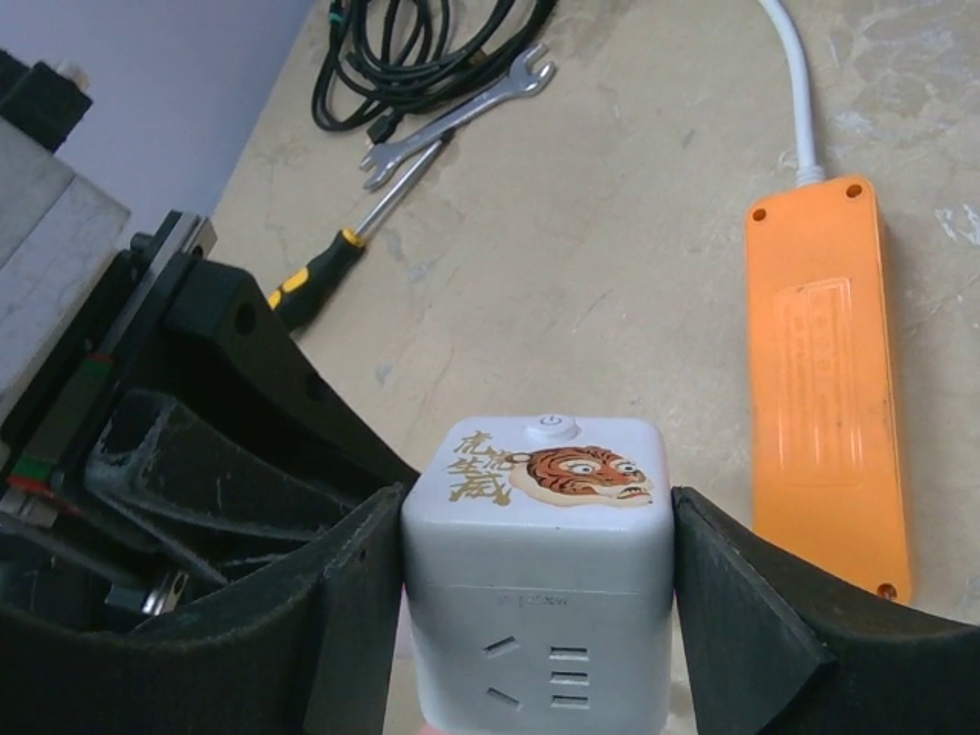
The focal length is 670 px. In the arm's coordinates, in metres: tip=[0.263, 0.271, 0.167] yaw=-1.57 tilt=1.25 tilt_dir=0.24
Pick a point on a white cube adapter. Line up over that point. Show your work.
White cube adapter: at (539, 504)
Going straight down, the gripper lands at: (541, 494)
Offset right in the picture ≈ 0.009 m
Offset up in the picture ≈ -0.006 m
Picture right, in the arm's axes = (cos(yaw), sin(yaw)) = (cos(-1.57), sin(-1.57)) = (0.001, -1.000)
Picture up, in the arm's axes = (-sin(yaw), cos(yaw)) = (1.000, 0.001)
Move = offset right * picture right + offset up * picture up = 0.009 * (0.001, -1.000) + (-0.006) * (1.000, 0.001) = (-0.006, -0.009) m
New position = tip + move = (0.263, 0.271) + (-0.006, -0.009) = (0.257, 0.262) m
Distance to move = sqrt((-0.006)^2 + (-0.009)^2) = 0.011 m
Lined up to begin with (within 0.02 m)? 0.011 < 0.02, so yes
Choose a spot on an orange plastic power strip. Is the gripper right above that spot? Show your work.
Orange plastic power strip: at (827, 467)
Going straight down, the gripper lands at: (541, 494)
Offset right in the picture ≈ 0.034 m
Offset up in the picture ≈ 0.023 m
Picture right, in the arm's axes = (cos(yaw), sin(yaw)) = (cos(-1.57), sin(-1.57)) = (0.001, -1.000)
Picture up, in the arm's axes = (-sin(yaw), cos(yaw)) = (1.000, 0.001)
Move = offset right * picture right + offset up * picture up = 0.034 * (0.001, -1.000) + 0.023 * (1.000, 0.001) = (0.023, -0.034) m
New position = tip + move = (0.263, 0.271) + (0.023, -0.034) = (0.286, 0.237) m
Distance to move = sqrt(0.023^2 + (-0.034)^2) = 0.041 m
Lined up (within 0.02 m)? 0.041 >= 0.02, so no
